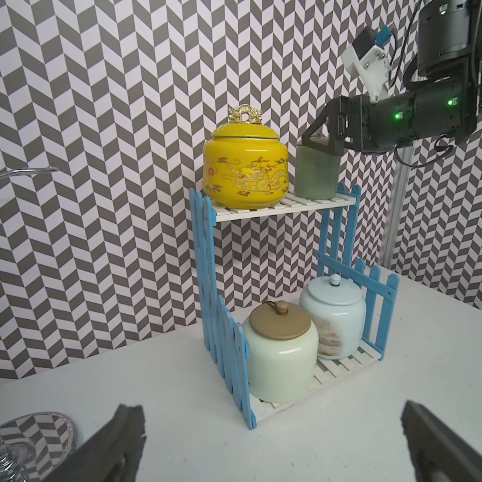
Query: Tell me whether the jaws would still fall short of the green jar at pixel (316, 171) once pushed 60 cm along their axis. True or false?
Result: false
Query: Relative to where the hand is now, is the green jar at pixel (316, 171) left or right?
Result: right
Query: How far forward must the end effector still travel before its fingertips draw level with the yellow jar at pixel (244, 166)?
Result: 31.4 cm
Query: How far should the fingers shift up or down, in the wrist frame, to be in line with the green jar at pixel (316, 171)?
Result: up: 0.3 cm
Query: Per the end effector's camera, does it need to go up or down to point at the yellow jar at pixel (244, 166)?
Result: up
Query: Need the left-right offset of the yellow jar at pixel (244, 166) wrt the fingertips.
Result: left: 1.9 cm
